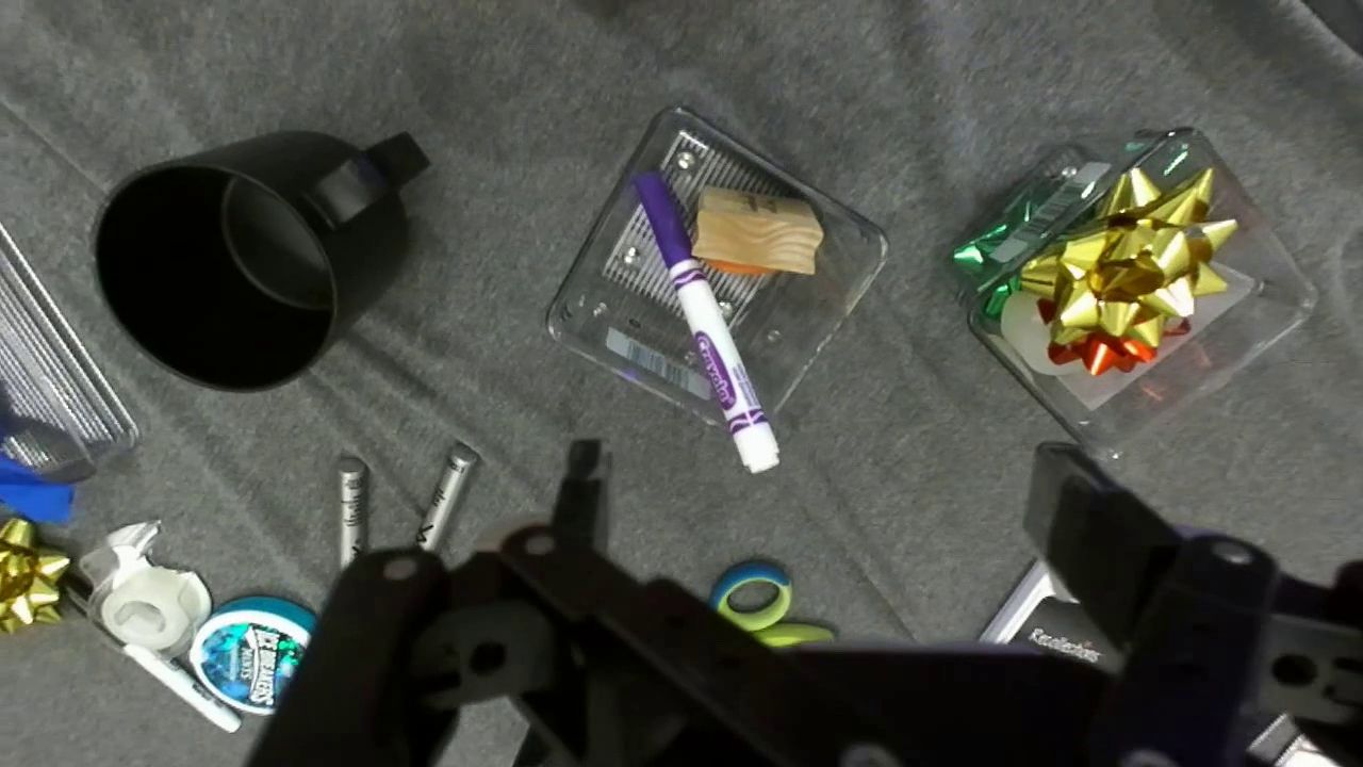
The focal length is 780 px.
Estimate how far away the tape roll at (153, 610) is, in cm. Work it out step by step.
Physical size ≈ 4.7 cm
Opposite edges: (144, 647), (166, 569)
Size in pixels = √((166 − 144)² + (647 − 569)²) = 81 px
Depth = focal length × physical size ÷ size in pixels = 780 × 4.7 ÷ 81 = 45.3 cm
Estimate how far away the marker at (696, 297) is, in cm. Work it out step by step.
Physical size ≈ 14.4 cm
Opposite edges: (645, 172), (766, 468)
Size in pixels = √((766 − 645)² + (468 − 172)²) = 320 px
Depth = focal length × physical size ÷ size in pixels = 780 × 14.4 ÷ 320 = 35.1 cm
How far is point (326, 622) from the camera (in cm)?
9.6
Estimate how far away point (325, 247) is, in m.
0.27
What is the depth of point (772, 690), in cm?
7.8
